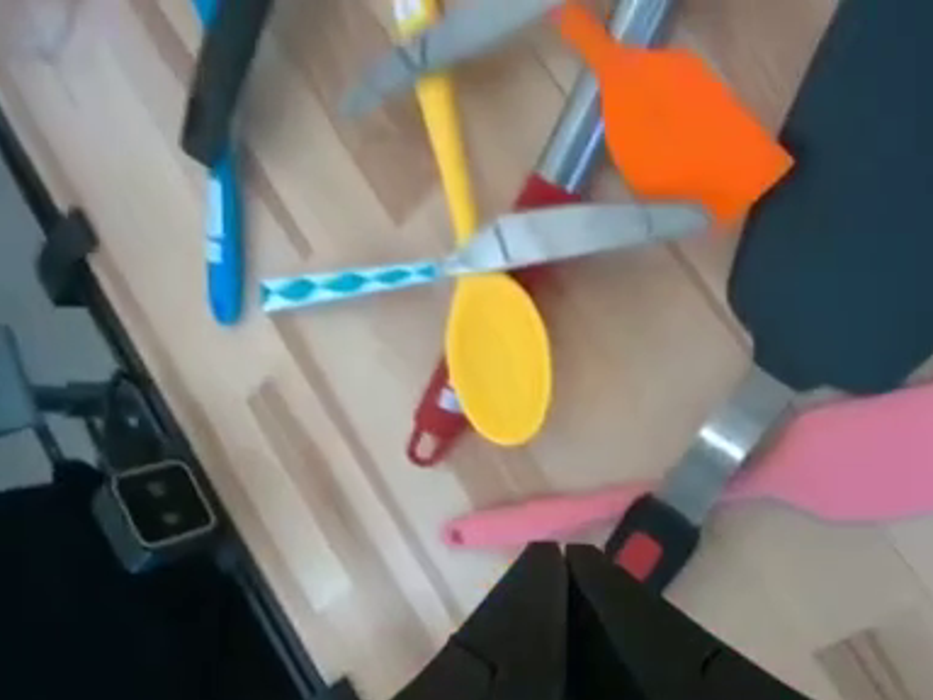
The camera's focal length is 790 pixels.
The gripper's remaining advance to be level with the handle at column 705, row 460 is 15.3 cm.
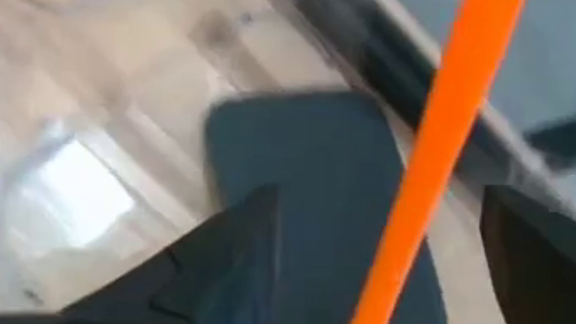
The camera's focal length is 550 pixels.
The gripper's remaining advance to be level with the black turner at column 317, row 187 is 10.0 cm.
